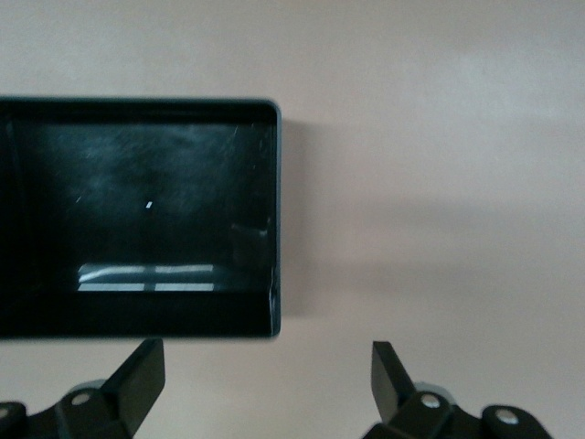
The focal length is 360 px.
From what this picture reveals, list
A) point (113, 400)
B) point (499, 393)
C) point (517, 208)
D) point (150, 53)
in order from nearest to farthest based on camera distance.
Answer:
1. point (113, 400)
2. point (150, 53)
3. point (517, 208)
4. point (499, 393)

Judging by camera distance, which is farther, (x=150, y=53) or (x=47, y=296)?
(x=47, y=296)

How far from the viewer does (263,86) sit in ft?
1.32

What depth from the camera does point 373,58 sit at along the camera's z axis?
1.305 ft

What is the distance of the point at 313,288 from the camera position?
0.47m

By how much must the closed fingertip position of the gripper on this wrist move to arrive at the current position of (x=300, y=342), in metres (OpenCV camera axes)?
(0.018, 0.107, 0.321)

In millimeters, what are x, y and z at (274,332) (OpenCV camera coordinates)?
(-21, 116, 368)

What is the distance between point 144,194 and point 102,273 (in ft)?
0.40

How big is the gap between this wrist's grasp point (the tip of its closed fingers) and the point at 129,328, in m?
0.28

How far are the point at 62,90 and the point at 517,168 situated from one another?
546 millimetres

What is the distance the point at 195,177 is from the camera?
424mm

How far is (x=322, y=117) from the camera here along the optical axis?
412 millimetres

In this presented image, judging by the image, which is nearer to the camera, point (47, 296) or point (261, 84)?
point (261, 84)

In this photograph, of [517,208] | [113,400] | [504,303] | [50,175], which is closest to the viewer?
[113,400]

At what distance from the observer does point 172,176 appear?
1.386 ft

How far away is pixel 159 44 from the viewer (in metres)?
0.39

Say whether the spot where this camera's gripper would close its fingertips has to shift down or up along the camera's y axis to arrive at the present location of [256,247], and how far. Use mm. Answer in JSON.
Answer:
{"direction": "up", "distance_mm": 26}

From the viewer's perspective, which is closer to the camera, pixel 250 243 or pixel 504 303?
pixel 250 243

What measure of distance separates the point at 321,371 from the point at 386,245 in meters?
0.20

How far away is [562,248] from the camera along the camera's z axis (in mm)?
463

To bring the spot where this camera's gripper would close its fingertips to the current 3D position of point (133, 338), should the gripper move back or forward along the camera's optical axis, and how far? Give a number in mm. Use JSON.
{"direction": "forward", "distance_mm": 197}

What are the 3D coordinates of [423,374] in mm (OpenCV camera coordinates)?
(185, 220, 504)

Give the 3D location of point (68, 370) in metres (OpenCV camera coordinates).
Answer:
(-0.313, 0.207, 0.484)

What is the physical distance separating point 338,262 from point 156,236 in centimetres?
23.2

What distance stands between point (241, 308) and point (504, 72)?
41.4cm

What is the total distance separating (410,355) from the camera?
0.49m

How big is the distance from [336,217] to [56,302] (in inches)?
14.19
